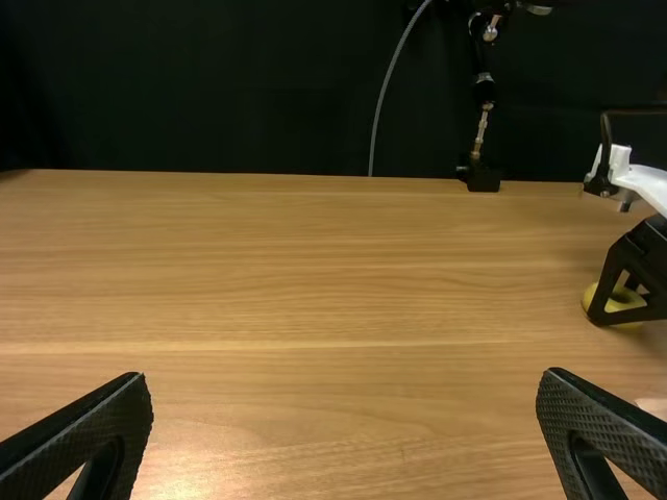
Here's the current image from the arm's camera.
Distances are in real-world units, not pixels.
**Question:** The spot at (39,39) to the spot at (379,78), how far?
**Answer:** 50.8 cm

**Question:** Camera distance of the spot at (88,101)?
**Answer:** 63.5 cm

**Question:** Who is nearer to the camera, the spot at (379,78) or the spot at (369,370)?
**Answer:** the spot at (369,370)

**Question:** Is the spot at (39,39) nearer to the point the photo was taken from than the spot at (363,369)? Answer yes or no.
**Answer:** no

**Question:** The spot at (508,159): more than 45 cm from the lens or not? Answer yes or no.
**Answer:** yes

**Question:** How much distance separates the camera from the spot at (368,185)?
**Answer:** 58.6 cm

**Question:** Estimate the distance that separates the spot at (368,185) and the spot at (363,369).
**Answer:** 34.4 cm

